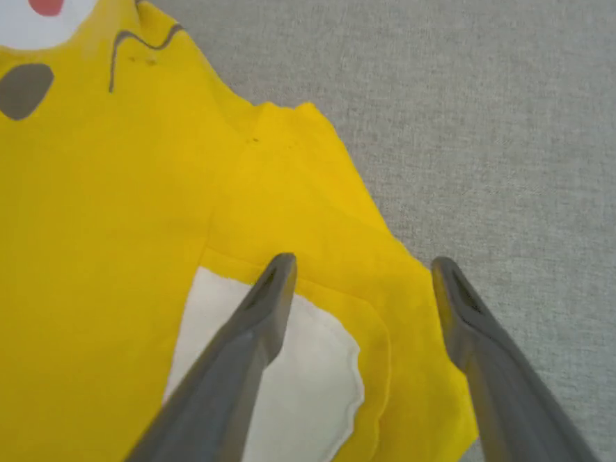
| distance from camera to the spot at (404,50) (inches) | 6.1 |
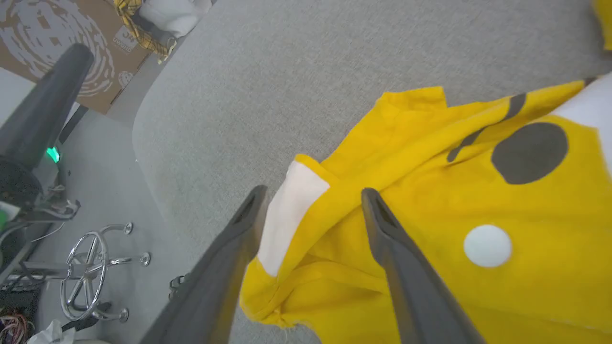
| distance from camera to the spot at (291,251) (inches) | 5.0 |
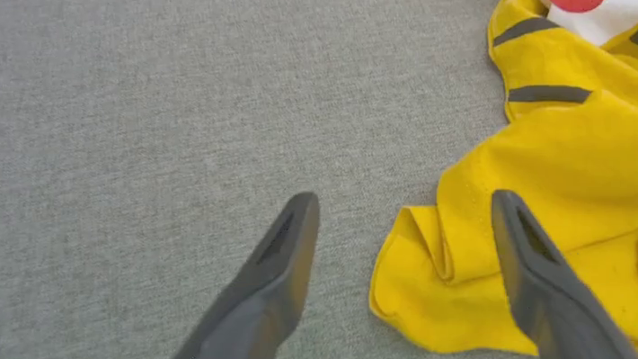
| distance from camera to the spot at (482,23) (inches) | 8.2 |
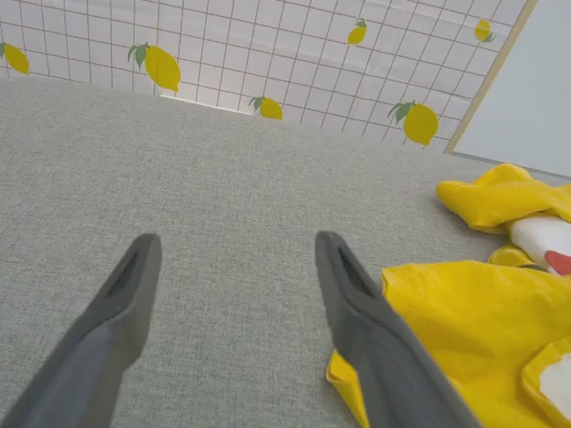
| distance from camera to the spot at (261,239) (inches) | 9.8 |
